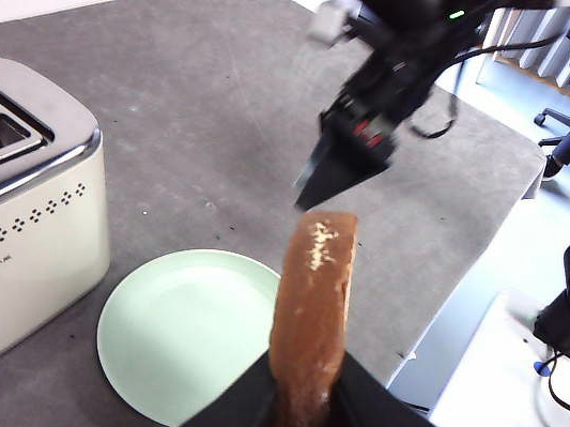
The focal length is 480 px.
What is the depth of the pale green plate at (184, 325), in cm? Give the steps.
Physical span ≈ 18.8 cm
Edge pixels: (118, 391), (250, 259)
Apparent span = sqrt((250 - 118)^2 + (391 - 259)^2) = 187 px
Depth = focal length * physical span / apparent span = 480 * 18.8 / 187 = 48.3 cm
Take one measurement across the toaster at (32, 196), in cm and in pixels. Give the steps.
Physical span ≈ 21.8 cm
Edge pixels: (32, 71), (32, 331)
Apparent span = 331 - 71 = 260 px
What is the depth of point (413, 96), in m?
0.388
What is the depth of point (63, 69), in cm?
71.7
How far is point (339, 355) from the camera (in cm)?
10.2
